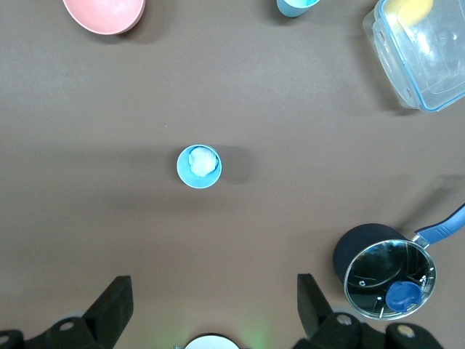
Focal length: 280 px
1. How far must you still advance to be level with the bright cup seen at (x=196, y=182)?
Around 38.2 centimeters.
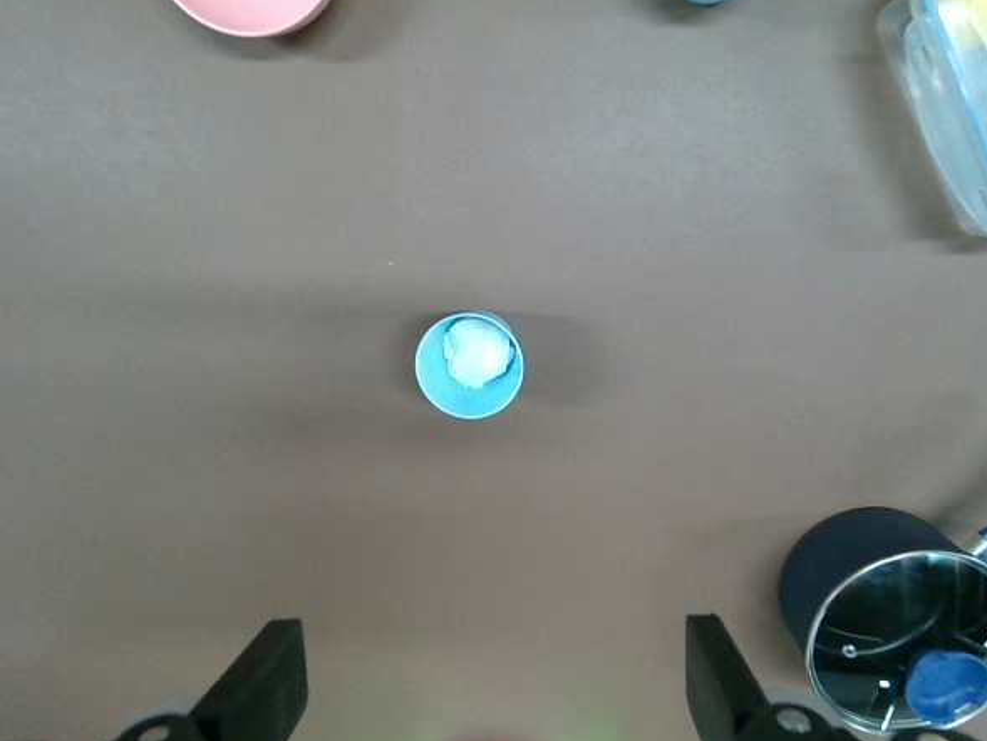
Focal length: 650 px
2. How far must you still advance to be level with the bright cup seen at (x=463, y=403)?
Around 35.6 centimeters.
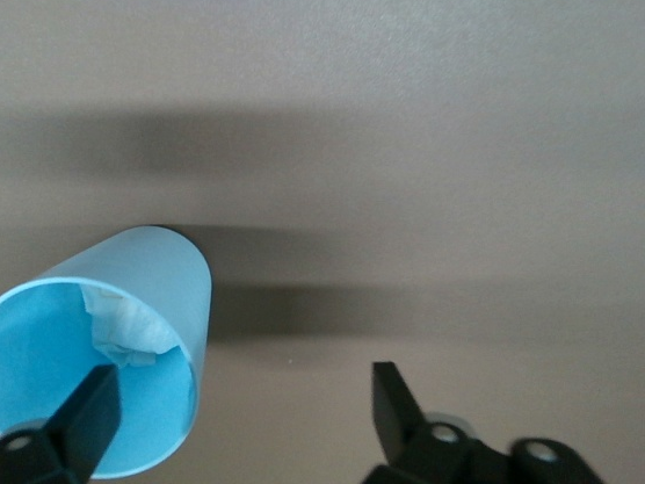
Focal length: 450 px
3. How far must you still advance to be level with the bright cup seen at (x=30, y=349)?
Around 1.5 centimeters.
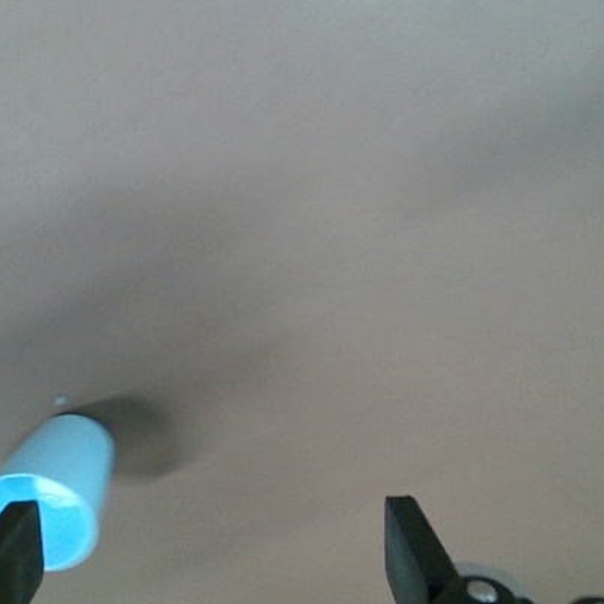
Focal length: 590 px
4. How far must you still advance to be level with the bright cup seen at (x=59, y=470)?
Around 18.5 centimeters.
